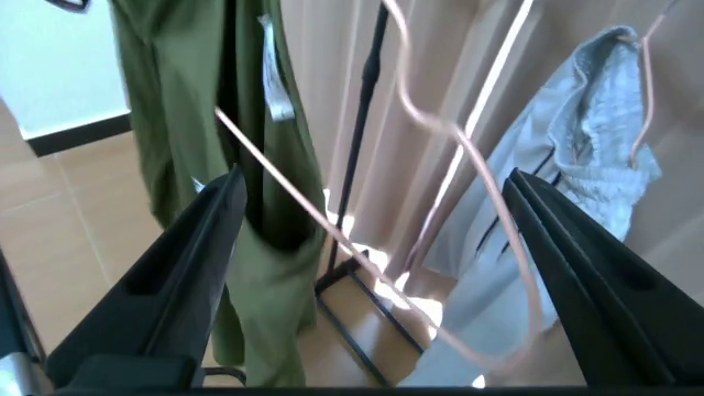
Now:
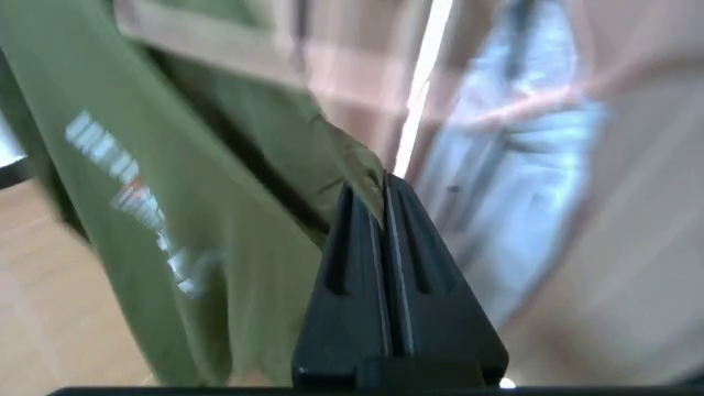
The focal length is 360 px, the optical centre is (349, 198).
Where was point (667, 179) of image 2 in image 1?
out of view
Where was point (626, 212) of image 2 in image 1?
[677, 256]
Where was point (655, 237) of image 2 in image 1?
out of view
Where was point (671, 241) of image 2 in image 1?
out of view
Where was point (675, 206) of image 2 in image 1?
out of view
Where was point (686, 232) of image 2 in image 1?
out of view
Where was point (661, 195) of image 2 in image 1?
out of view
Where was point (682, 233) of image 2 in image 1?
out of view
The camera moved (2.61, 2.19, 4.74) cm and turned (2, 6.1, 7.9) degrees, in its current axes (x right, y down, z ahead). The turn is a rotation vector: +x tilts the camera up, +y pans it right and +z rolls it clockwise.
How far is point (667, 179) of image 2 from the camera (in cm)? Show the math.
Match in image 1: out of view, so can't triangulate
Depth by eye ≈ 53.5 cm
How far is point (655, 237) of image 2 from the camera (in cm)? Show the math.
Match in image 1: out of view, so can't triangulate
Depth by eye ≈ 58.4 cm
